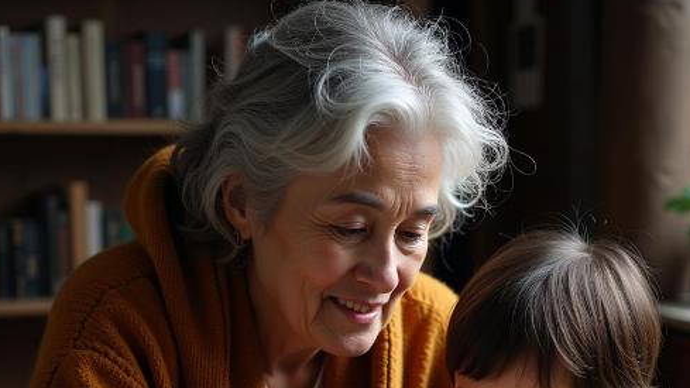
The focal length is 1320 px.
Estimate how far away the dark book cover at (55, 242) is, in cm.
337.1
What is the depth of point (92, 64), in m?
3.32
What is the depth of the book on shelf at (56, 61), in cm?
328.9
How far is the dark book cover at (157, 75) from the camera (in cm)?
338.3
